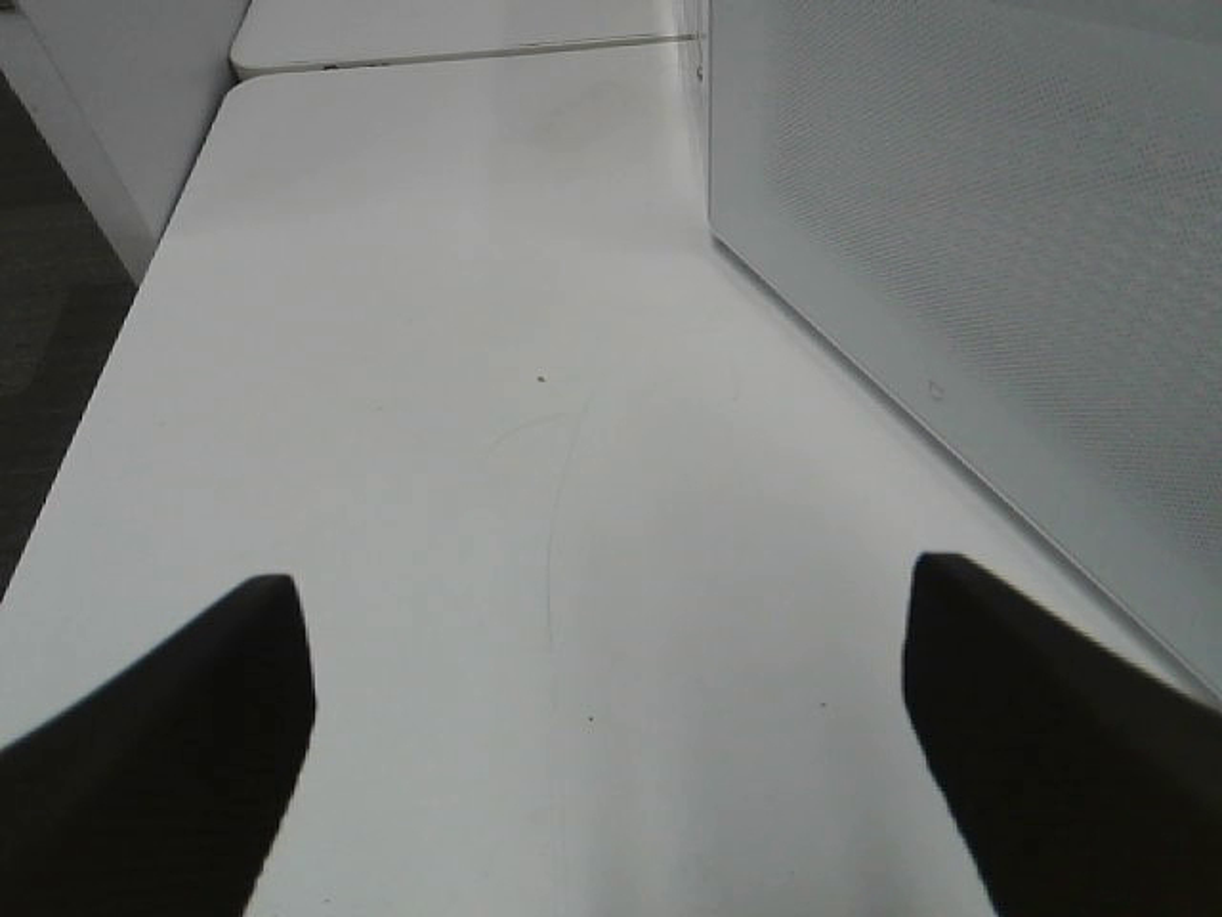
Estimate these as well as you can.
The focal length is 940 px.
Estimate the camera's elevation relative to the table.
The camera is at 36.6 centimetres.
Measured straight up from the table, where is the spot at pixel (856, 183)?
It's 11.4 centimetres up.
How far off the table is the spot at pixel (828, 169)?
Its height is 11.1 centimetres.
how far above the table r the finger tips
The drop is 25.4 centimetres.
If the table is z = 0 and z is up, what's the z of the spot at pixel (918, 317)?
Its height is 7.1 centimetres.
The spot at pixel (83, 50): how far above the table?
It's 11.9 centimetres up.
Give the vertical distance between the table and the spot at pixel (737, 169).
Its height is 7.1 centimetres.
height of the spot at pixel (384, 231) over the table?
It's 0.0 centimetres up.
